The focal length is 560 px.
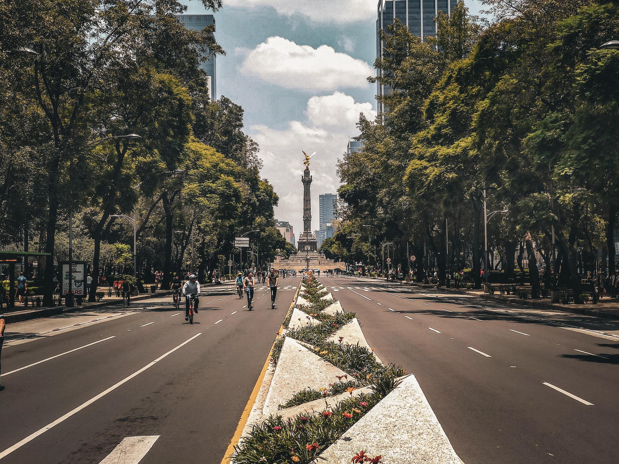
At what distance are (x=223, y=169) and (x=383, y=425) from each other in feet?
185

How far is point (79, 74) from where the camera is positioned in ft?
102

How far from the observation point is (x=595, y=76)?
20172 mm

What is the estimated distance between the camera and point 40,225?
136 feet

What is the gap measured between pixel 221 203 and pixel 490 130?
96.9 feet

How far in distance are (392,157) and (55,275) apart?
33126mm

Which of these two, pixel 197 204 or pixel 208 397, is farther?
pixel 197 204

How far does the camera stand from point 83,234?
68.2m

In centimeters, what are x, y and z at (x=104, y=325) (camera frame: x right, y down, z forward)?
(-870, 396, 2391)

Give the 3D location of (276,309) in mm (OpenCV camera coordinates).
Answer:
(-1821, 4250, 31062)

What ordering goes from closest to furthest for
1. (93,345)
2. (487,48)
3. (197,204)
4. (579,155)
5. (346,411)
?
1. (346,411)
2. (93,345)
3. (579,155)
4. (487,48)
5. (197,204)

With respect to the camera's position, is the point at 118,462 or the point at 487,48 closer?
the point at 118,462

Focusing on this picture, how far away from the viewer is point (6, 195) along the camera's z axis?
3306 centimetres

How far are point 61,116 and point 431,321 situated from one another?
26.0 meters

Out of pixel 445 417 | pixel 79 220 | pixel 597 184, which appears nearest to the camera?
pixel 445 417

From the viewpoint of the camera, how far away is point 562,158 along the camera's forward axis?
22562 millimetres

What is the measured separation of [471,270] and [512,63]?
48491mm

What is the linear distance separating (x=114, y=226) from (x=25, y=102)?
1420 inches

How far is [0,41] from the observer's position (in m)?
23.5

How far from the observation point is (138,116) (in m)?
36.9

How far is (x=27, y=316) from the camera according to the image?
27.0m

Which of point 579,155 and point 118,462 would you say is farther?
point 579,155

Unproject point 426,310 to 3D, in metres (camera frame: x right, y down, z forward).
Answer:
(5.99, 4.05, 28.95)
